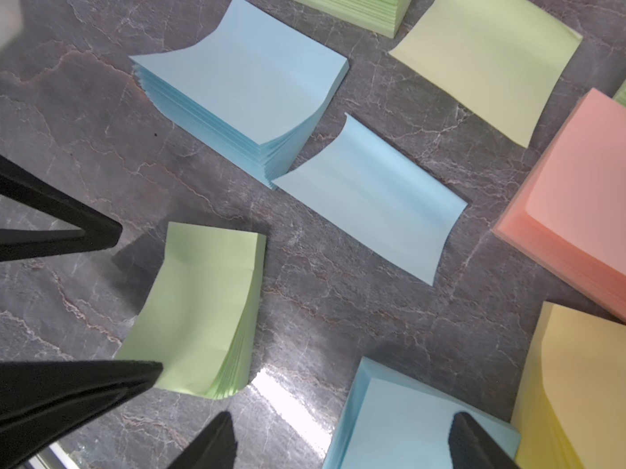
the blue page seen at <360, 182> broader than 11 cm no
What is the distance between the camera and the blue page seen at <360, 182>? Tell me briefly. Close to 16.0 cm.
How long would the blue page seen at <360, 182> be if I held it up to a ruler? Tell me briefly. I'd guess 8.0 cm.
